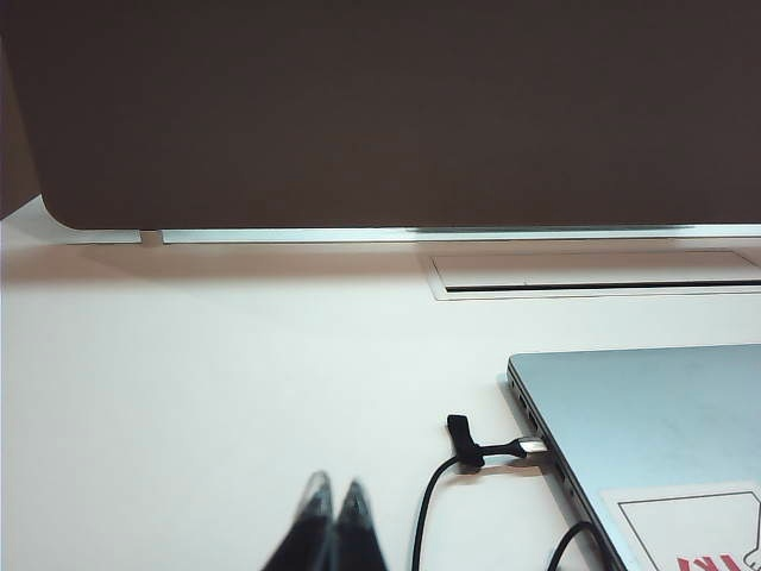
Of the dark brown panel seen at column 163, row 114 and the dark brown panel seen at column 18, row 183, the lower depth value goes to the dark brown panel seen at column 163, row 114.
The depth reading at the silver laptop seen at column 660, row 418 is 344 millimetres.
